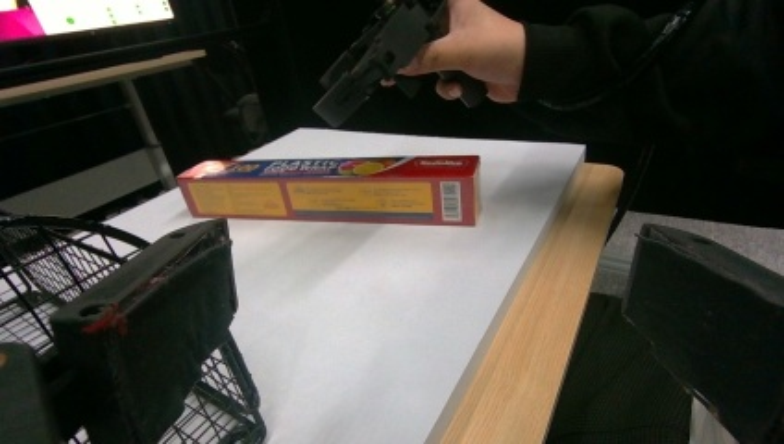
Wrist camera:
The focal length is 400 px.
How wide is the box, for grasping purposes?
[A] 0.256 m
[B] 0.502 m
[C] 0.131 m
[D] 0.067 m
[D]
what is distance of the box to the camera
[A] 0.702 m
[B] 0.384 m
[B]
